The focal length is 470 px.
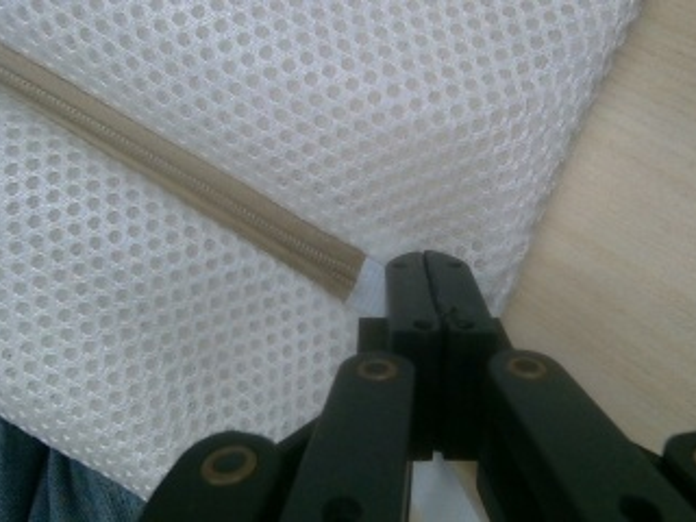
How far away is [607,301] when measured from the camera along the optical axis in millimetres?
98

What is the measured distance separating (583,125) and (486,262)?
0.04 meters

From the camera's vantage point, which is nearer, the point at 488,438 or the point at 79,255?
the point at 488,438

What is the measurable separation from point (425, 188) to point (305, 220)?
0.03 metres

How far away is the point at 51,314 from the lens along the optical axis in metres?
0.10

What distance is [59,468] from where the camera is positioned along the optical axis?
0.22m

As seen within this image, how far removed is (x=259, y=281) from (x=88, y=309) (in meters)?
0.04

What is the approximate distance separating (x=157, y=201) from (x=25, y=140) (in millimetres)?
33

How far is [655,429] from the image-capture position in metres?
0.09

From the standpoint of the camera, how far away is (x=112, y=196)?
103mm

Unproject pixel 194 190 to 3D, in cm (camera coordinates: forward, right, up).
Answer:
(10.2, -3.2, 1.5)

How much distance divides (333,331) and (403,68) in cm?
5.5

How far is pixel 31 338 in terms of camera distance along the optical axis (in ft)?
0.34

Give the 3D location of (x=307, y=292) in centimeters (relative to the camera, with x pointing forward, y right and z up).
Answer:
(9.9, -0.8, -0.7)

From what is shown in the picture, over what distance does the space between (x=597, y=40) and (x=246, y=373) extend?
0.330ft

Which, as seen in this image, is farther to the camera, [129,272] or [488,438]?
[129,272]

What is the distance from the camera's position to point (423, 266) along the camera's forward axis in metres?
0.09

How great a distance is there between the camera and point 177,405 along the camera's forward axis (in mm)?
102

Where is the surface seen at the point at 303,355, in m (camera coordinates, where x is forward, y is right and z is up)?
(0.099, -0.009, -0.020)

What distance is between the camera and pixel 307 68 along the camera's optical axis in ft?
0.32

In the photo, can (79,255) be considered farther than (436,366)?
Yes
